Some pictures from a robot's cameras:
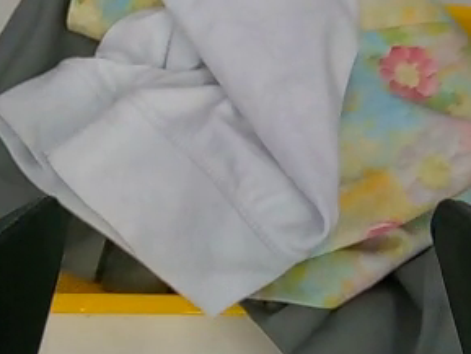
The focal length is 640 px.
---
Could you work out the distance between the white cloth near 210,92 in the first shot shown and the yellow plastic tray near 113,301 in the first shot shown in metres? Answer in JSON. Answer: {"estimate_m": 0.142}
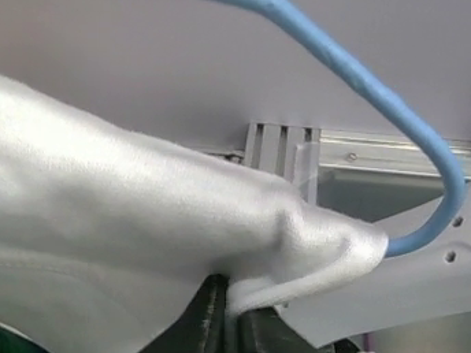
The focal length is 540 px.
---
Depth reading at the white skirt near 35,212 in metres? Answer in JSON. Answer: {"estimate_m": 0.141}
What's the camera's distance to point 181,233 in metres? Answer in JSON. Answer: {"estimate_m": 0.134}
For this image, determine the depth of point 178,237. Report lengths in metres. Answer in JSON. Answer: {"estimate_m": 0.137}
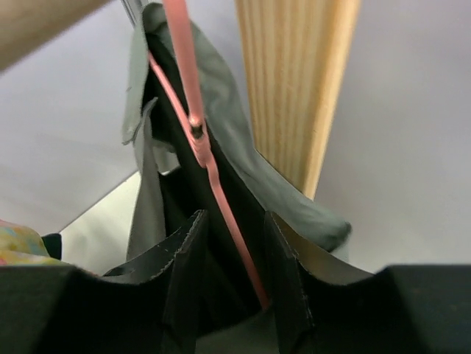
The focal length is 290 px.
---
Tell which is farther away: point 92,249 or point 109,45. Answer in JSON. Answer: {"estimate": "point 92,249"}
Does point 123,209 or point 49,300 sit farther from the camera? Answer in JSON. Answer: {"estimate": "point 123,209"}
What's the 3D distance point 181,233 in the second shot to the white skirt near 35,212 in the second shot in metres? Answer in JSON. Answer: {"estimate_m": 0.040}
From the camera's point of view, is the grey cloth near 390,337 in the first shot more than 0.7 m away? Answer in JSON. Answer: {"estimate": false}
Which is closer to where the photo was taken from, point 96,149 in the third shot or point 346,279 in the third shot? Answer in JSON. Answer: {"estimate": "point 346,279 in the third shot"}
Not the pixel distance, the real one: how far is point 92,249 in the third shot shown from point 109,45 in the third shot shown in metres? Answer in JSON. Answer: {"estimate_m": 0.410}
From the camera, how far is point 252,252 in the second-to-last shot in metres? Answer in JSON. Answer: {"estimate_m": 0.135}
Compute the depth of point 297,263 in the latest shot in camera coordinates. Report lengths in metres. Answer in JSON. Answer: {"estimate_m": 0.082}
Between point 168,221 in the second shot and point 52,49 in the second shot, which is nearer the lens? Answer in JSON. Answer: {"estimate": "point 168,221 in the second shot"}
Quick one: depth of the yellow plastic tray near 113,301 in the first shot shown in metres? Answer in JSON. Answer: {"estimate_m": 0.399}
